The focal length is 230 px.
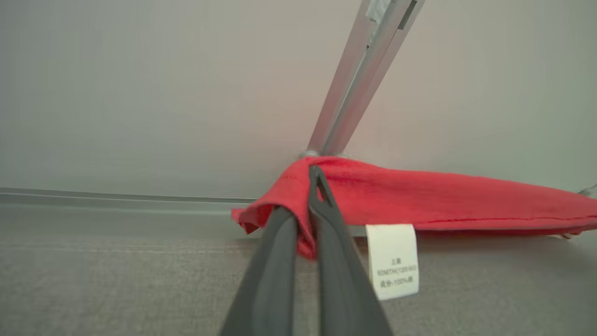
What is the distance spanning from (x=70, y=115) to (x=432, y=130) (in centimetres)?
57.2

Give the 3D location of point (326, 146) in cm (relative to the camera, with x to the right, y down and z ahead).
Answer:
(4.9, -2.6, 40.6)

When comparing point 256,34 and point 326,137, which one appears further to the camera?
point 326,137

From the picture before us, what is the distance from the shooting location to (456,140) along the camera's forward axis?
42.1cm

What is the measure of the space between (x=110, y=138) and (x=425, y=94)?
0.484m

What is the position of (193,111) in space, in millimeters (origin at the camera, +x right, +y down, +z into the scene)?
(-155, -73, 332)

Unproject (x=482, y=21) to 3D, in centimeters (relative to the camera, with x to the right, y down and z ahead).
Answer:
(23.7, -18.1, 28.2)

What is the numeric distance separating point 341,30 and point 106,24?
27.4 cm

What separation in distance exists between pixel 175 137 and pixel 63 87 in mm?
152

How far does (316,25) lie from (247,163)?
24.8cm

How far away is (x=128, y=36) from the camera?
257 mm

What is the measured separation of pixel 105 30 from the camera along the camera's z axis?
24.9cm

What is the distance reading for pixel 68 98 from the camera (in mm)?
297

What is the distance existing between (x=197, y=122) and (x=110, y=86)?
11.7cm

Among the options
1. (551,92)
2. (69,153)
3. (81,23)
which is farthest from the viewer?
(551,92)

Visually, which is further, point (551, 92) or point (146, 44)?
point (551, 92)

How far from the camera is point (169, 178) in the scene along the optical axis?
0.374 metres

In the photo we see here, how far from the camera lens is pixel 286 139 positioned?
388 millimetres

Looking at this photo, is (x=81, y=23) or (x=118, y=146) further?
(x=118, y=146)

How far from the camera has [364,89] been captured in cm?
33.8

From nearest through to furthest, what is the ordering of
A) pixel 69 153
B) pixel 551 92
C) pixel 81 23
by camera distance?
pixel 81 23
pixel 69 153
pixel 551 92

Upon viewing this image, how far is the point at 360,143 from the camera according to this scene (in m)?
0.409

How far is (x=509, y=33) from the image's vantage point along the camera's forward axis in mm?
294
